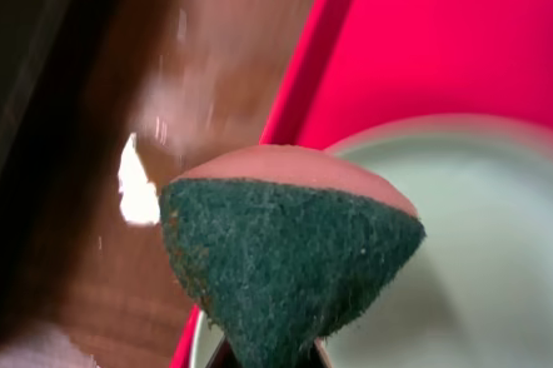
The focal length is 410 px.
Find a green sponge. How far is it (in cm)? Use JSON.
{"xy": [289, 252], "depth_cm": 6.8}
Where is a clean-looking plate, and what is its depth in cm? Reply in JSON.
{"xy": [512, 333], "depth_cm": 16.2}
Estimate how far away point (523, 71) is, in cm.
17.3
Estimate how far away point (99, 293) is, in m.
0.170
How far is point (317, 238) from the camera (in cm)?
6.9
